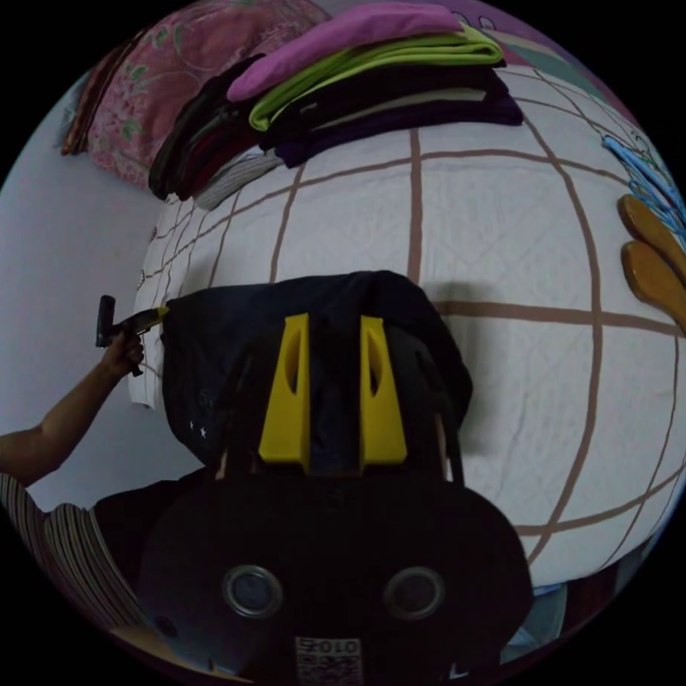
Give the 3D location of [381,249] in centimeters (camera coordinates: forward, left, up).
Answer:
(27.6, -5.5, 13.1)

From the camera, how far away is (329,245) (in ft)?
1.041

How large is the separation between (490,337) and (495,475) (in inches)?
6.54

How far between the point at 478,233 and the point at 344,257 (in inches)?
7.63

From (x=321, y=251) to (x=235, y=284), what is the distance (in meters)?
0.234

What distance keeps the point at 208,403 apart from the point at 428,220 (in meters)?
0.571

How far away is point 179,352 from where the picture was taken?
1.654 feet

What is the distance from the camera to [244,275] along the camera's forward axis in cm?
41.6

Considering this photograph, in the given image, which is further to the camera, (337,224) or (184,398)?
(184,398)

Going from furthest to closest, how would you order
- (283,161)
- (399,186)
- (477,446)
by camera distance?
(283,161) → (399,186) → (477,446)

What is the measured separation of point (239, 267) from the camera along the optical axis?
1.405 feet

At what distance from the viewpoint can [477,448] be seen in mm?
197

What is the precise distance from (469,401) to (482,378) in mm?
32

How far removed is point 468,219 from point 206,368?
0.581 metres

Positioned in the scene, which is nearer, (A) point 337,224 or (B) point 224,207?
(A) point 337,224

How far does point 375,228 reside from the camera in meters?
0.283

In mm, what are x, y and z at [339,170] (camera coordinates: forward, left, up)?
(330, 5, 338)

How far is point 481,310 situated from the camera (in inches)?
8.34

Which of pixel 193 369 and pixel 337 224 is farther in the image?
pixel 193 369

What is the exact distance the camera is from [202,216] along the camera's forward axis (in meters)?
0.618

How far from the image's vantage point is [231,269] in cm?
44.5

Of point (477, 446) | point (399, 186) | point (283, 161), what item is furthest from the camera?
point (283, 161)

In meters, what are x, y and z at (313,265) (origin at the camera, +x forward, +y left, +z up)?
(0.327, 0.047, 0.127)
